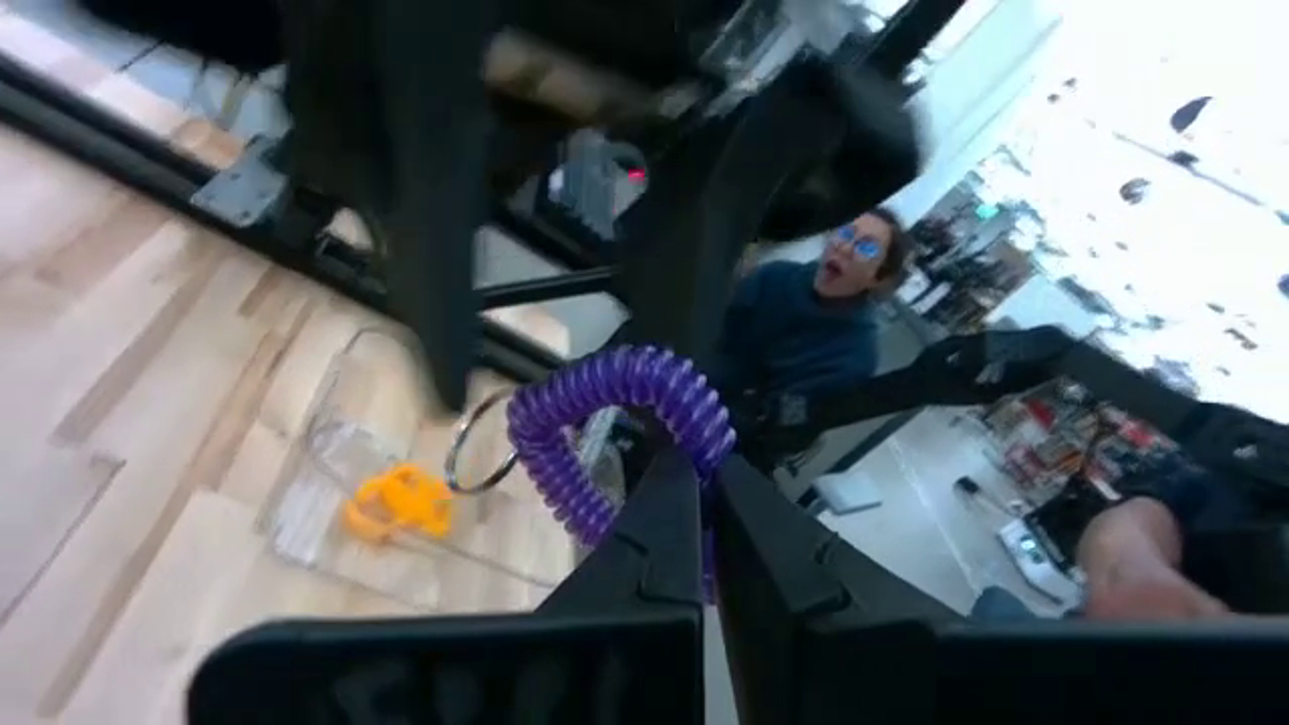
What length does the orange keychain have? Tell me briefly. It comes to about 9.0 cm.
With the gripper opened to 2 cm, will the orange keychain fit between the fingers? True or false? False
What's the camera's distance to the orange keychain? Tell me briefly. It's about 53.1 cm away.
